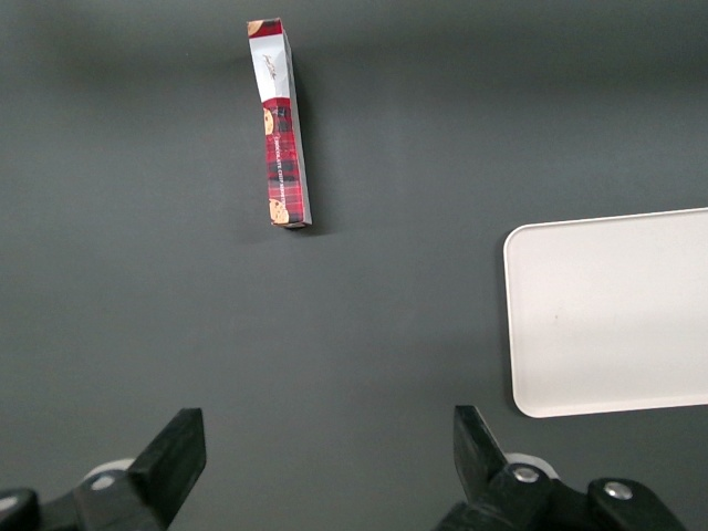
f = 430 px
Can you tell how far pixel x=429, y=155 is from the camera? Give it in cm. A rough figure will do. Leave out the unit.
56

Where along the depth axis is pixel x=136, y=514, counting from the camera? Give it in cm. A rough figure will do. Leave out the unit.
9

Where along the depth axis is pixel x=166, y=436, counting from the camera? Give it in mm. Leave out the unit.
125

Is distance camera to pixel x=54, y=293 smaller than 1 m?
yes

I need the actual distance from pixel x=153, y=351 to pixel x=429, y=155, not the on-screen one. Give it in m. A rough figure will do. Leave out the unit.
0.46

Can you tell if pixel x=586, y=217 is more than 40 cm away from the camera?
yes

